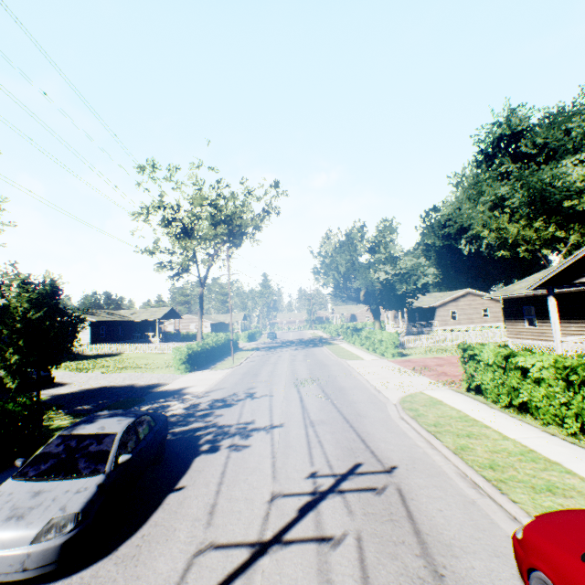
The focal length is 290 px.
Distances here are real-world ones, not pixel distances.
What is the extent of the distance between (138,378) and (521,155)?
6930cm

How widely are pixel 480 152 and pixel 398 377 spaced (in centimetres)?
6238

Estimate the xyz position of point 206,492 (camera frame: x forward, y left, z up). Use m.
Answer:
(6.61, 1.95, -4.51)

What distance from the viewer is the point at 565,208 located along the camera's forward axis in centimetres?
4128

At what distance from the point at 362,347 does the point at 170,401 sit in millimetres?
23739

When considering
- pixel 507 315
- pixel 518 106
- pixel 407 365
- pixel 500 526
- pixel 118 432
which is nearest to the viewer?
pixel 500 526

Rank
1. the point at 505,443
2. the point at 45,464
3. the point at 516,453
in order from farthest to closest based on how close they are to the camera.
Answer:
the point at 505,443 > the point at 516,453 > the point at 45,464

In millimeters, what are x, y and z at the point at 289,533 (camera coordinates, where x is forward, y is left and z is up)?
(5148, 56, -4239)

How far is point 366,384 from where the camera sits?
15.7 m

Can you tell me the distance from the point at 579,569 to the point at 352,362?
2080 centimetres

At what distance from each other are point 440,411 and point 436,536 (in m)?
6.31

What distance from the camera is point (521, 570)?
3.62 metres

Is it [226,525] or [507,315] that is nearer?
[226,525]

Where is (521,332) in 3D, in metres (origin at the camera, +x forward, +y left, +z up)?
(21.98, -17.21, -2.99)

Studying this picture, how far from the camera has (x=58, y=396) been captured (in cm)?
1634

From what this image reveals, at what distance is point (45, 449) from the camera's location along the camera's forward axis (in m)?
6.03

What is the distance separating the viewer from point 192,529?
17.8 feet

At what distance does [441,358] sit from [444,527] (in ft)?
64.0

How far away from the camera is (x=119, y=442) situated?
6.31m

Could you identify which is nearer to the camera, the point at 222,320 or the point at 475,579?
the point at 475,579

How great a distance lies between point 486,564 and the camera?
427 cm

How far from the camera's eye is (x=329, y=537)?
500 centimetres

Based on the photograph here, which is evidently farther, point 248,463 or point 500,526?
point 248,463
